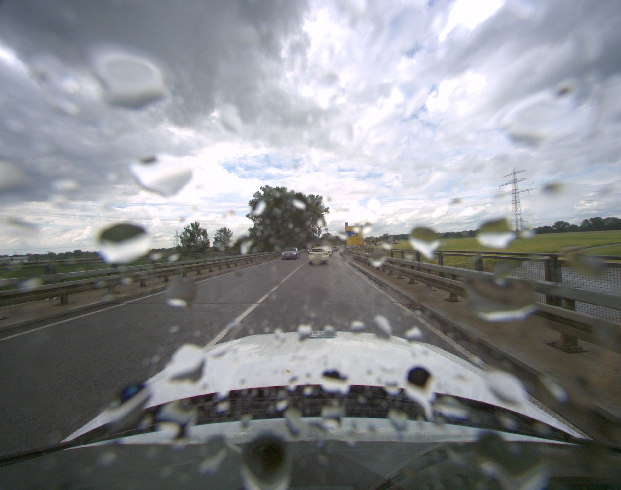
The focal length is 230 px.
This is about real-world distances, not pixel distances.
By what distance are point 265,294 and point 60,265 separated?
20.5 ft

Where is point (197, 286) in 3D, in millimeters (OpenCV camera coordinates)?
(-4624, 1689, 9163)

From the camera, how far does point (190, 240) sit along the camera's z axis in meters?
47.0

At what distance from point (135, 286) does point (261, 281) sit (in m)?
4.88

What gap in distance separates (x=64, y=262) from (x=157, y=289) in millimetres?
2613

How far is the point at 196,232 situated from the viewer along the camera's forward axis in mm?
48650

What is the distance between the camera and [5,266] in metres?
5.82

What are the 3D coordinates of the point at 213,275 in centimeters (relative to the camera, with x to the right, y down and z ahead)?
(-560, 171, 1286)

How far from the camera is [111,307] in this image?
6.19m

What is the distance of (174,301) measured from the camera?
6.70m

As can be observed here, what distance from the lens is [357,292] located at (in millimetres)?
7739

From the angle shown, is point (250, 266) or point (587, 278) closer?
point (587, 278)

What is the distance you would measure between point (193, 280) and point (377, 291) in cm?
836

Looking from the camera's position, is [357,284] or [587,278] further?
[357,284]

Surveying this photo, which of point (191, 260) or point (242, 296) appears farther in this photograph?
point (191, 260)

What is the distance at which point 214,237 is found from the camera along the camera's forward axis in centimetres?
6160

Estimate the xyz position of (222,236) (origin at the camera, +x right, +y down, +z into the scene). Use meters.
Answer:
(-23.47, -1.67, 59.05)

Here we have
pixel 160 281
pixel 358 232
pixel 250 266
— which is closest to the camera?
pixel 160 281

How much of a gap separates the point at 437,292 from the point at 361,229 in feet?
158

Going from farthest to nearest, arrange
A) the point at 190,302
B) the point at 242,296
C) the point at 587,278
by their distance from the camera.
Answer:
the point at 242,296 > the point at 190,302 > the point at 587,278

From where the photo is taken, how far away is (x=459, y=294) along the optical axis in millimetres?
4921

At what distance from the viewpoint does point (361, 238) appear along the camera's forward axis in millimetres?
54039

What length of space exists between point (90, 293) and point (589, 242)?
12219 centimetres
